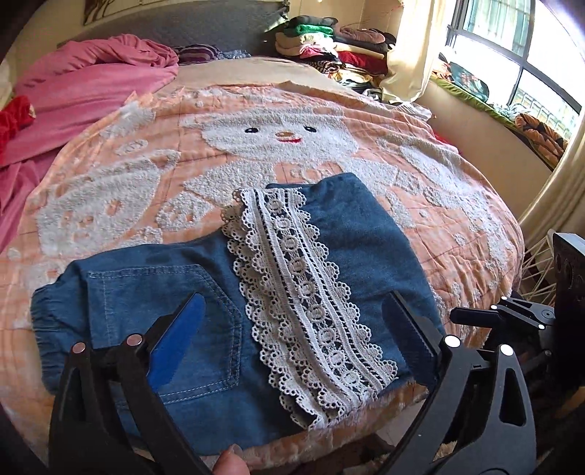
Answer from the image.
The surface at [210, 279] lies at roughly 176 mm from the camera.
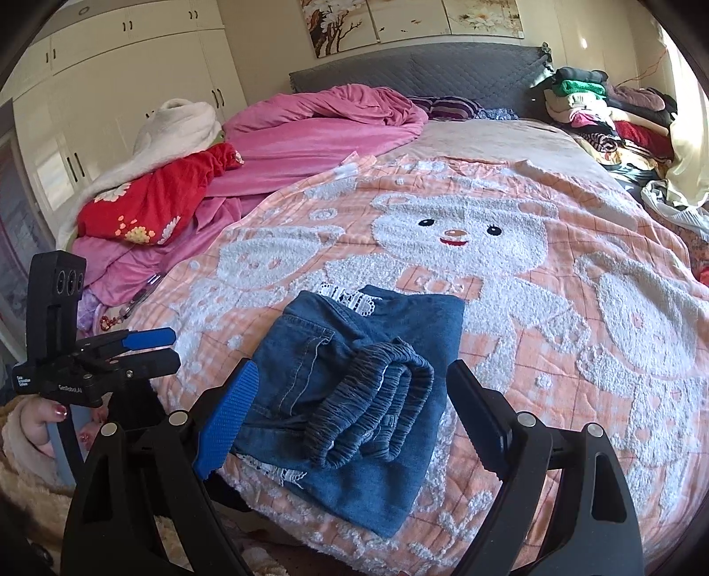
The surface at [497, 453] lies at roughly 62 mm from the camera.
